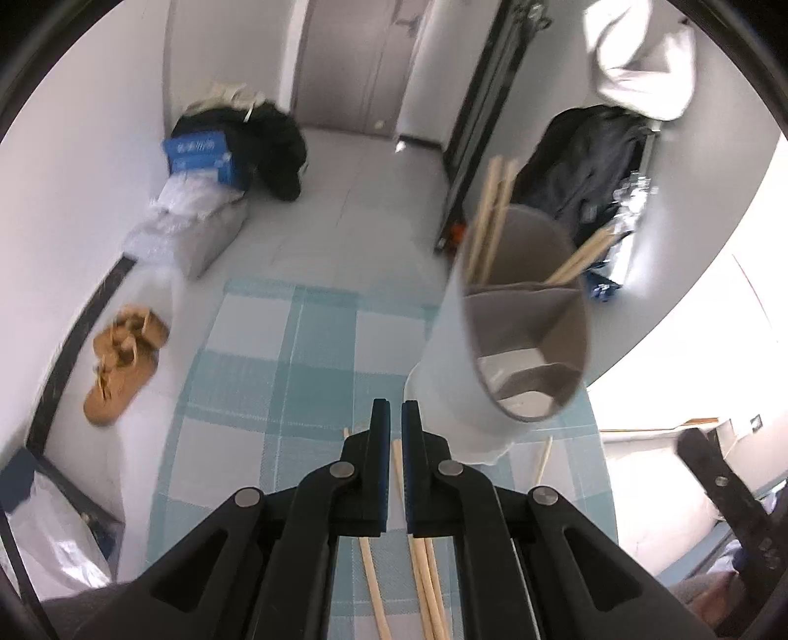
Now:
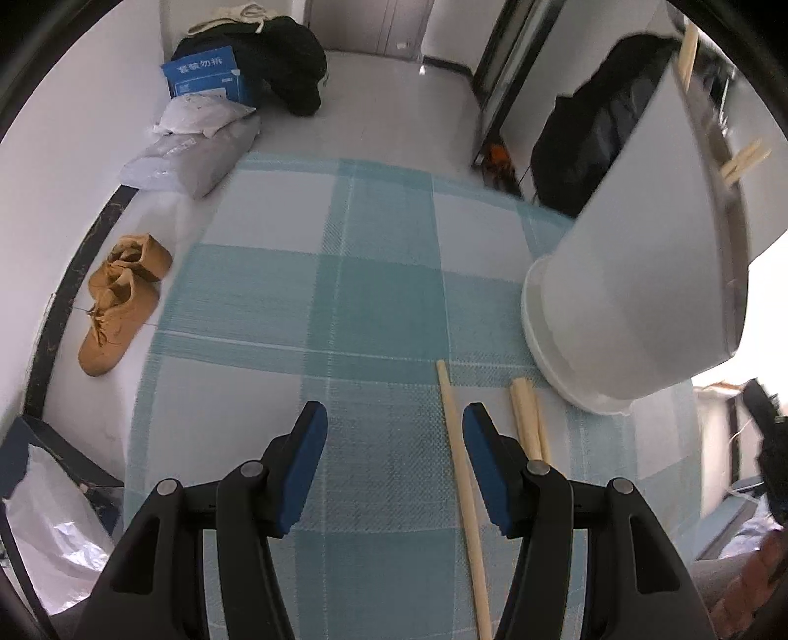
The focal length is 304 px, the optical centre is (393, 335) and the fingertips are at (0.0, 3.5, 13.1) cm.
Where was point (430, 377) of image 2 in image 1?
[339, 437]
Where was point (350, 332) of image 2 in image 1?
[294, 410]
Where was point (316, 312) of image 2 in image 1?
[274, 396]
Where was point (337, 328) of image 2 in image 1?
[287, 407]
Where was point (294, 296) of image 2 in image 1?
[261, 385]
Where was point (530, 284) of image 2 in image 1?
[409, 381]
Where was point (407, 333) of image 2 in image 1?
[328, 411]
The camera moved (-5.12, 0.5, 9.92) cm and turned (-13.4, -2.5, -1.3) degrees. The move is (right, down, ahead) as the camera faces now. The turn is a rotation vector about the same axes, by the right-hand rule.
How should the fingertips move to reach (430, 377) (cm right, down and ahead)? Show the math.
Same point in image 1: (339, 437)
Lens distortion: small
Corrected for the turn = (339, 437) rotated by (13.4, 2.5, 1.3) degrees = (353, 361)
Disparity in x = 353 - 430 = -77 px
Pixels from centre = 353 - 393 = -40 px
Depth = (focal length · move right - pixels from centre · move ahead) / disparity = (304 · (-5.12) - (-40) · 9.92) / (-77) = (-1556.48 - (-396.8)) / (-77) = -1159.68 / (-77) = 15.1 cm
Right of the camera = (x - centre x) · depth / focal length = (430 - 393) · 15.1 / 304 = 1.8 cm
Down from the camera = (y - centre y) · depth / focal length = (377 - 335) · 15.1 / 304 = 2.1 cm
Offset = (right, down, depth) - fingertips = (1.8, 2.1, 15.1) - (0.0, 3.5, 13.1) = (1.8, -1.4, 2.0) cm
Would the fingertips close on that exact spot? no
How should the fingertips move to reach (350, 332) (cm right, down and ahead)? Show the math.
Same point in image 1: (294, 410)
Lens distortion: too large to triangulate
Depth by eye ≈ 14.8 cm
Right of the camera = (x - centre x) · depth / focal length = (350 - 393) · 14.8 / 304 = -2.1 cm
Down from the camera = (y - centre y) · depth / focal length = (332 - 335) · 14.8 / 304 = -0.1 cm
Offset = (right, down, depth) - fingertips = (-2.1, -0.1, 14.8) - (0.0, 3.5, 13.1) = (-2.1, -3.6, 1.7) cm
Would the fingertips close on that exact spot? no
